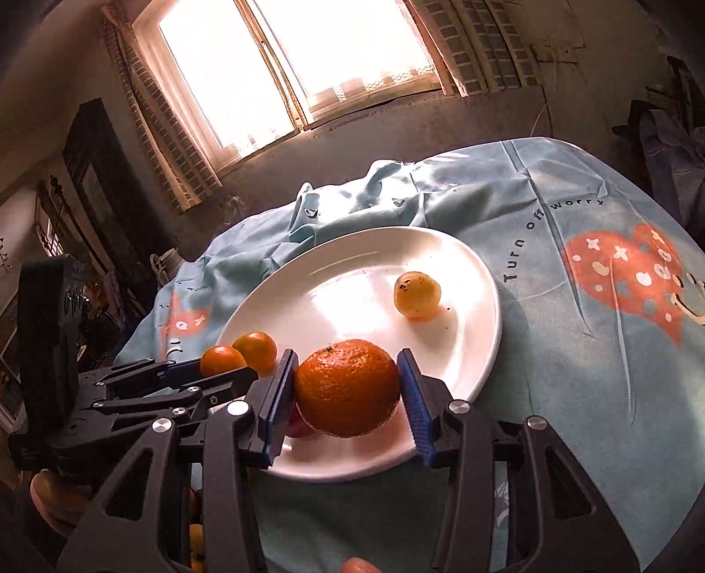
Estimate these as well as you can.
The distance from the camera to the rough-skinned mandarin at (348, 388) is 0.094 meters.
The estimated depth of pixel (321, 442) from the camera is 0.157 meters.
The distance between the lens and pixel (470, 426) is 0.063 meters.
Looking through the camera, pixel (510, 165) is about 0.341 meters away.
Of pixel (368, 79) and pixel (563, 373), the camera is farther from pixel (368, 79).
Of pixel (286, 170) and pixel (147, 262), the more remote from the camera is pixel (147, 262).
